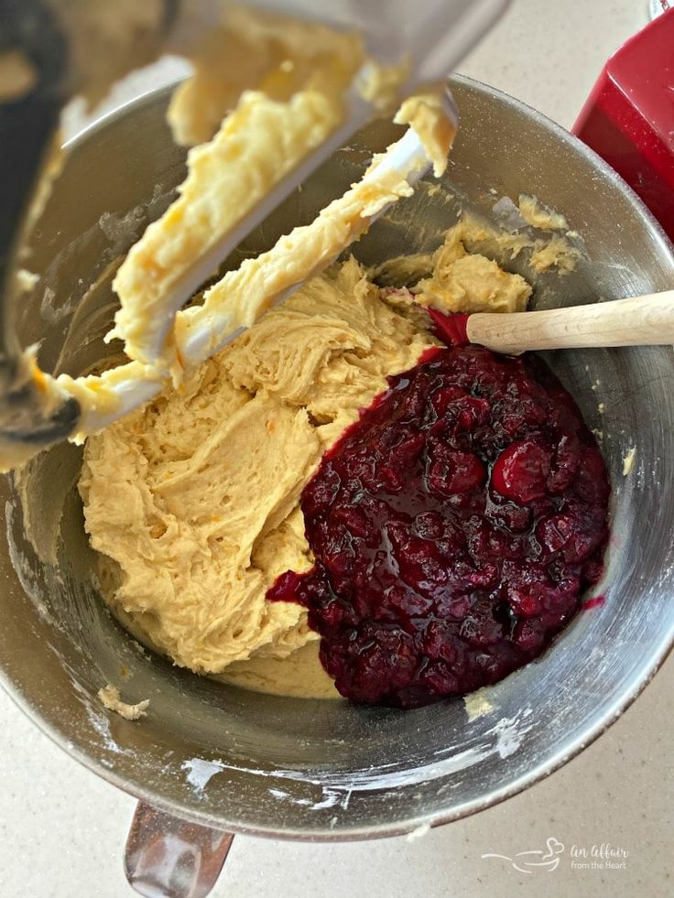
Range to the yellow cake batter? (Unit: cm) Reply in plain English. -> About 34.8 cm from the camera.
